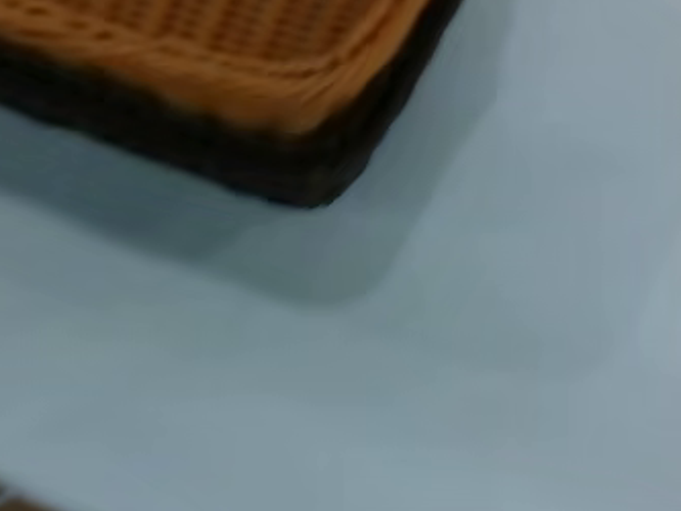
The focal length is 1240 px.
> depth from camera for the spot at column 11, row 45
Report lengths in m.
about 0.448 m
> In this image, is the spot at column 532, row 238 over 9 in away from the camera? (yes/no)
yes
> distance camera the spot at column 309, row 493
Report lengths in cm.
about 48.1 cm
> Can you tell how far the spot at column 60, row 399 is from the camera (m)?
about 0.499 m
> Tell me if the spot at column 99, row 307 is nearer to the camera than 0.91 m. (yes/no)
yes
